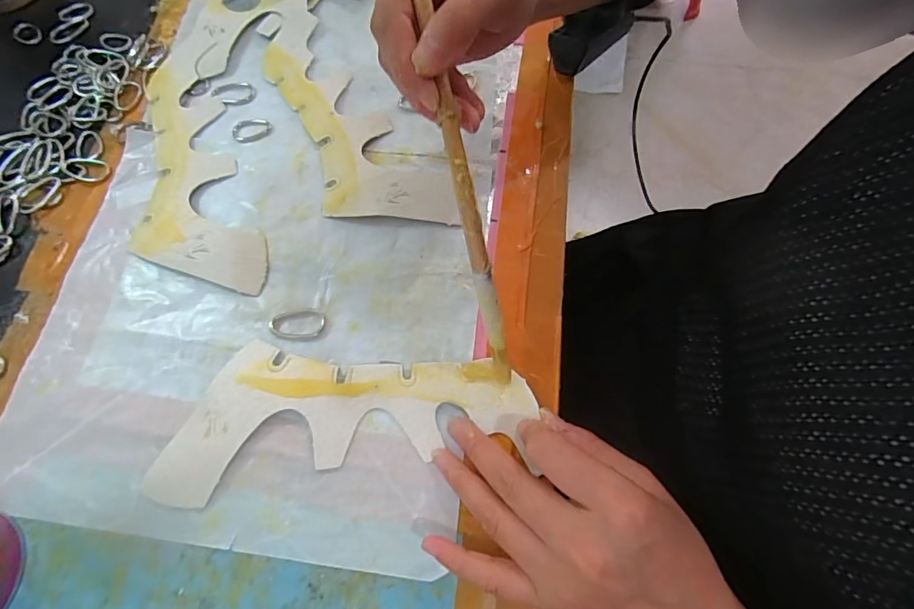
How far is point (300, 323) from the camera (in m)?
0.29
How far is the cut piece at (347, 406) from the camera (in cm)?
27.3
